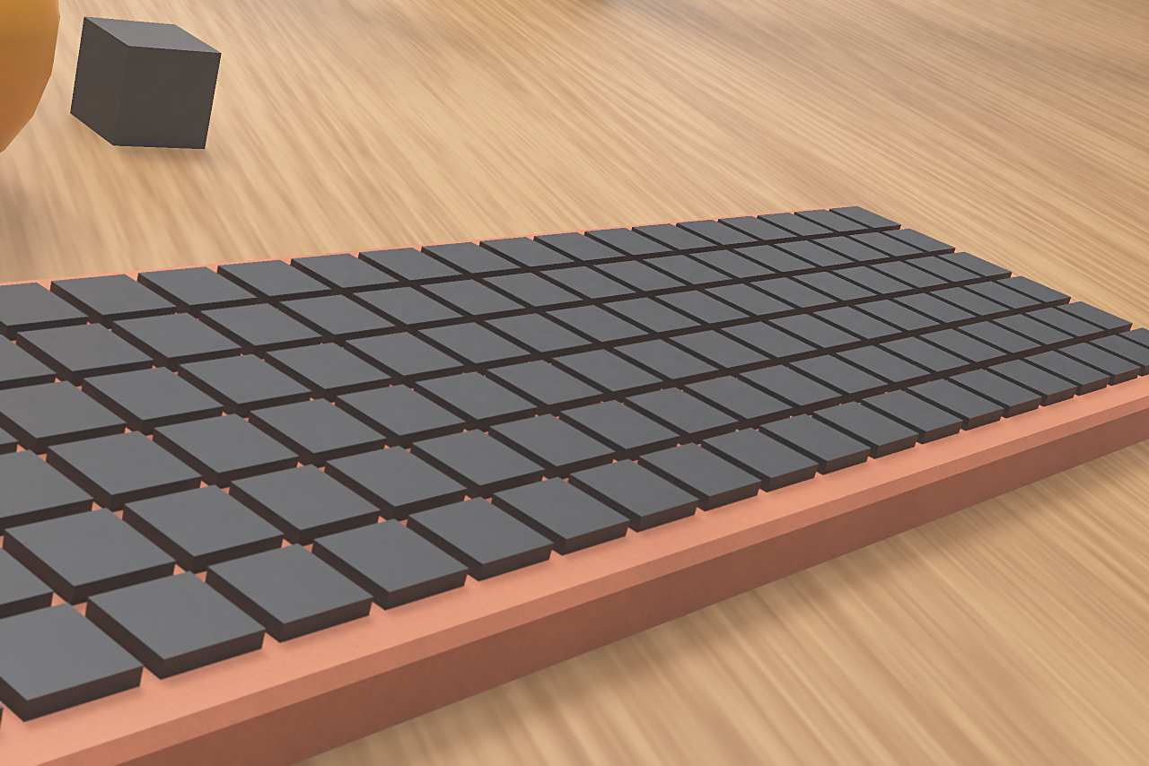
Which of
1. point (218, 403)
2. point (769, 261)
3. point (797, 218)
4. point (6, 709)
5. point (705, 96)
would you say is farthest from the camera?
point (705, 96)

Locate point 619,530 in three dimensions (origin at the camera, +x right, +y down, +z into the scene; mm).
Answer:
(7, 24, 282)

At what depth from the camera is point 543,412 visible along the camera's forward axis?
0.322 metres

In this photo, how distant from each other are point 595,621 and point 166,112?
25.2cm

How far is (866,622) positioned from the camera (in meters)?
0.308

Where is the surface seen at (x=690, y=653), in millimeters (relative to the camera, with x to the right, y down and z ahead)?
(19, 44, 283)

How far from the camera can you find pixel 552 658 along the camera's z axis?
26.4cm

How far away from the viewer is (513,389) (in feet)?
1.068

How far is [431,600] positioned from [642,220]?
0.942 ft

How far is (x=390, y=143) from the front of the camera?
53.4cm

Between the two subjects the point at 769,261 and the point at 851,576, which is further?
the point at 769,261

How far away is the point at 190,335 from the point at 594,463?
0.075m

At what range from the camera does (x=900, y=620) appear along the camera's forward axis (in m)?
0.313

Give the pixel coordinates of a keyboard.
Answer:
(486, 460)

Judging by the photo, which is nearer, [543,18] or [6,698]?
[6,698]

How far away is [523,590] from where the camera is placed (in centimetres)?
25.8

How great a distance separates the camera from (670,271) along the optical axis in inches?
16.48
